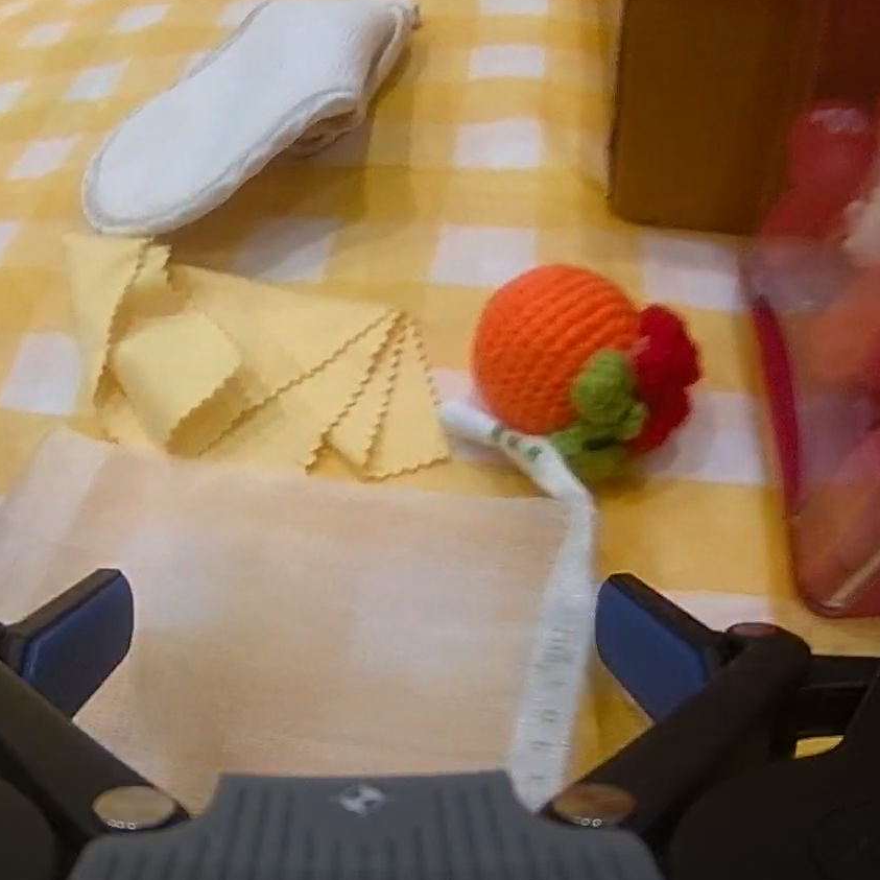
Input: Comparing the folded yellow zigzag-edged cloth at column 255, row 372 with the orange crochet ball, is it an error to call the folded yellow zigzag-edged cloth at column 255, row 372 the smaller one?
Output: yes
Input: Is this statement true or false: the orange crochet ball is larger than the folded yellow zigzag-edged cloth at column 255, row 372 in real life?
Output: false
